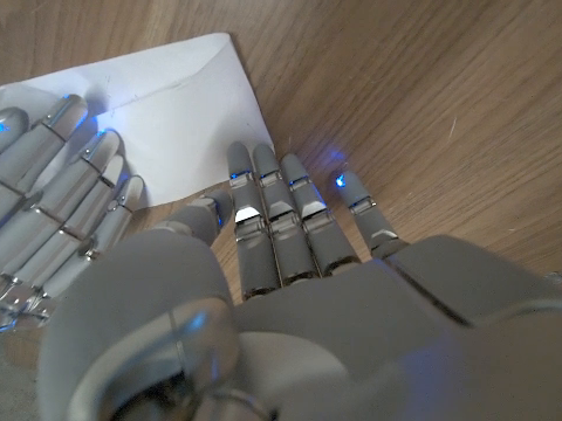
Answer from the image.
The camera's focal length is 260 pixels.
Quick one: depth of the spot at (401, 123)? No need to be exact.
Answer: approximately 16 cm
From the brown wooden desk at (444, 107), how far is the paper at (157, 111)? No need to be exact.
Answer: approximately 16 cm
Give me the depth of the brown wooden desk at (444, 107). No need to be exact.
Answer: approximately 16 cm
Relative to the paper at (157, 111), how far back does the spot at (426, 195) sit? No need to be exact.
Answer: approximately 4 cm
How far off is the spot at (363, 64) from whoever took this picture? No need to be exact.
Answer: approximately 14 cm
